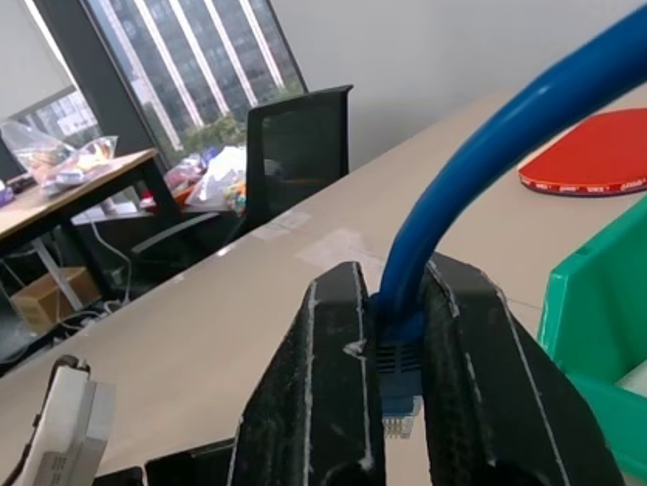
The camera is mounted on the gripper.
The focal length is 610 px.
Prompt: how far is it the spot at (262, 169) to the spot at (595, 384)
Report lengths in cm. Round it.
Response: 104cm

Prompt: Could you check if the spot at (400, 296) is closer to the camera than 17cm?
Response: yep

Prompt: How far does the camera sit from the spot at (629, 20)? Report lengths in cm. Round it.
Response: Roughly 5cm from the viewpoint.

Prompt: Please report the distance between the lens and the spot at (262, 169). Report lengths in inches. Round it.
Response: 49in from the camera.

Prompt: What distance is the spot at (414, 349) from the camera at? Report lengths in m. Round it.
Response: About 0.09m.

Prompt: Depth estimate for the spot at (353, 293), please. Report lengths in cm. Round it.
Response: 8cm, roughly.

